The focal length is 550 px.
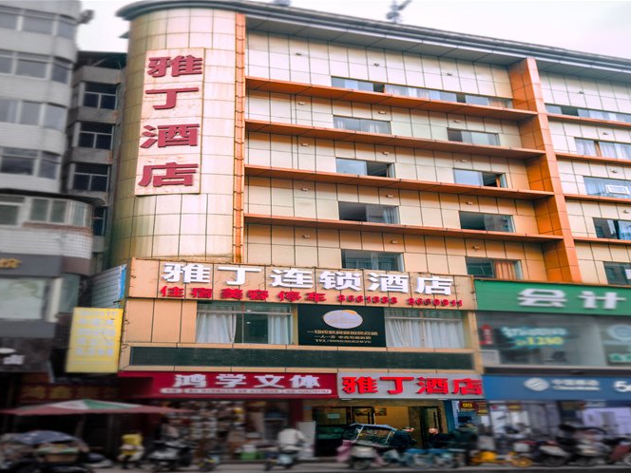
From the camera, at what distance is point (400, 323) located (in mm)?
29123

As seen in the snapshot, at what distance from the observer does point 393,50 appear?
3675 centimetres

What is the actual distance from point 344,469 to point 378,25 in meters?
26.7

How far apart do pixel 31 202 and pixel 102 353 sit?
7.52 m

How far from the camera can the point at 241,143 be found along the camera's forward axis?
30.2 meters

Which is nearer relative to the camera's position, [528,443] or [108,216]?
[528,443]

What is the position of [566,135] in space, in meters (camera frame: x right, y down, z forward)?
(17.25, -6.95, 37.62)

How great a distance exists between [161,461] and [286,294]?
10.3 m

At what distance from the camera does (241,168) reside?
1167 inches

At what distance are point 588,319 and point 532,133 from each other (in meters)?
13.0

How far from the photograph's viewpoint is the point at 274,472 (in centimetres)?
1950

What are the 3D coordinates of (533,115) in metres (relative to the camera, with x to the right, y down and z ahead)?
(14.40, -8.00, 36.23)

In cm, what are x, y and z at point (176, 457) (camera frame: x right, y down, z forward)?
(-486, 771, 1939)

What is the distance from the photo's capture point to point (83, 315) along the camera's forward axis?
80.3ft

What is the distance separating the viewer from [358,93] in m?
33.1

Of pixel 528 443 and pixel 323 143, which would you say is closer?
pixel 528 443

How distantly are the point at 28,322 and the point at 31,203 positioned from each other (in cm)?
538

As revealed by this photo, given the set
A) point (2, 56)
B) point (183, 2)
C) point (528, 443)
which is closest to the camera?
point (528, 443)

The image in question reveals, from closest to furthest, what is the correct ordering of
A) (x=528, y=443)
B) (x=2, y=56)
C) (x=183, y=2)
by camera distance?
(x=528, y=443)
(x=2, y=56)
(x=183, y=2)

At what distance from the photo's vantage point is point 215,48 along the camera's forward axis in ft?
104

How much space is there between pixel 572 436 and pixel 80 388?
854 inches

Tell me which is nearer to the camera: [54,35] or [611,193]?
[54,35]

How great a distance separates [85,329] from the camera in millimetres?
24290
